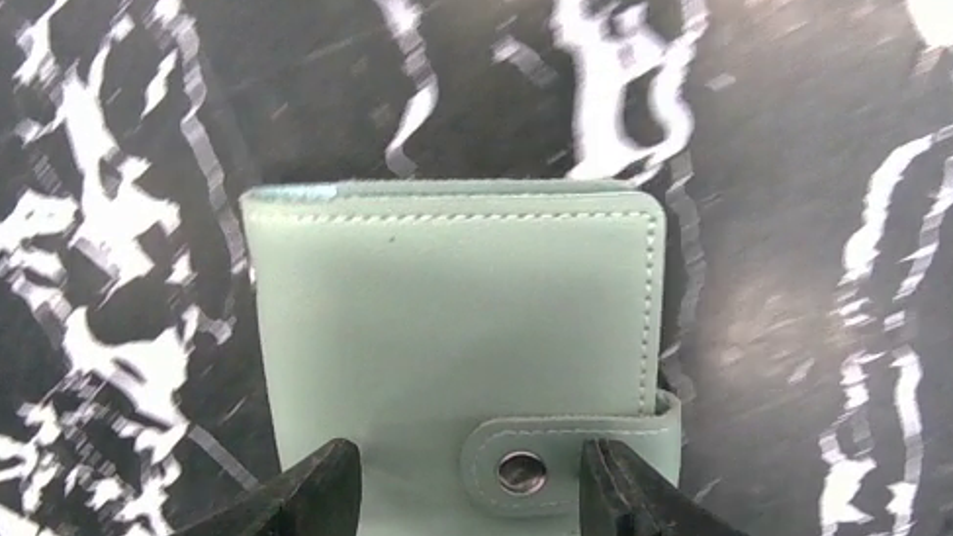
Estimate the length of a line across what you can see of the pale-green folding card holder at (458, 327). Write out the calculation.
True size ≈ 7.9 cm
Edge pixels: (276, 433), (676, 402)
Size in the image = sqrt((676 - 276)^2 + (433 - 402)^2) = 401 px
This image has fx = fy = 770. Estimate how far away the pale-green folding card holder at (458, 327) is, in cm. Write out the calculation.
Depth = focal length * true size / size in the image = 770 * 7.9 / 401 = 15.2 cm
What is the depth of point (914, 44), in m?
0.13
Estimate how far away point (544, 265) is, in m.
0.14
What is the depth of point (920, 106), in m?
0.13
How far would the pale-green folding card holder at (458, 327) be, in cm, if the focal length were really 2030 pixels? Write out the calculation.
Depth = focal length * true size / size in the image = 2030 * 7.9 / 401 = 40.0 cm
